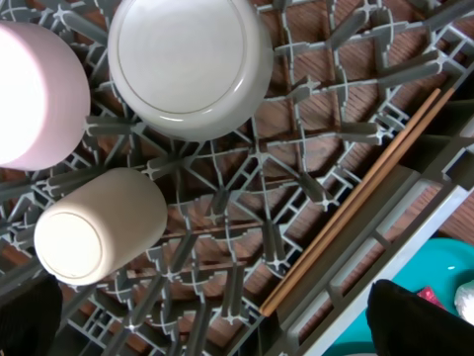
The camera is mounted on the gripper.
1. Compute the distance between the fingertips and the teal tray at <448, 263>.
approximately 29.5cm
2. If I'm looking through this camera, how far away is the small cup at <104, 223>?
approximately 20.2cm
3. Find the left/right offset of the white bowl at <190, 47> relative to the tips of the gripper.
left 1.6cm
4. From the wrist camera's point of view, how high or low is the white bowl at <190, 47> relative to the gripper's aim?
up 5.8cm
5. Tell me which way, left or right, the TCP should go for the small cup at <104, 223>.
left
